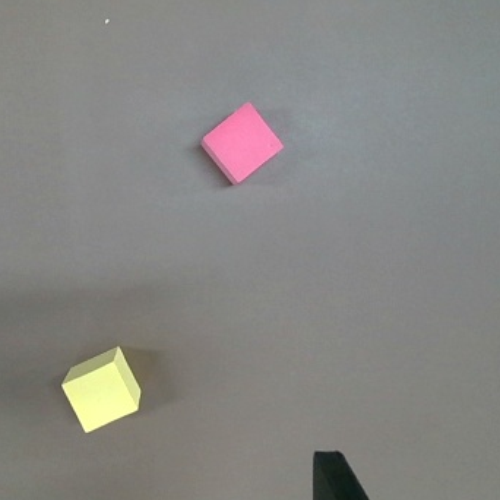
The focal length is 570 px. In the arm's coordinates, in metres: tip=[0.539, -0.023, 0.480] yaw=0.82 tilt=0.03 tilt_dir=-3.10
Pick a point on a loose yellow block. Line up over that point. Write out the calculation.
Loose yellow block: at (103, 389)
Spot straight below the gripper: (181, 271)
Gap right in the picture ≈ -0.083 m
Gap up in the picture ≈ -0.117 m
Picture right, in the arm's axes = (cos(yaw), sin(yaw)) = (cos(0.82), sin(0.82)) = (0.682, 0.731)
Picture up, in the arm's axes = (-sin(yaw), cos(yaw)) = (-0.731, 0.682)
Move = gap right × picture right + gap up × picture up = -0.083 × (0.682, 0.731) + (-0.117) × (-0.731, 0.682) = (0.029, -0.140) m
New position = tip + move = (0.539, -0.023) + (0.029, -0.140) = (0.568, -0.163) m
Distance to move = √(0.029² + (-0.140)²) = 0.143 m
Lined up before the move (within 0.02 m)? 0.143 ≥ 0.02, so no
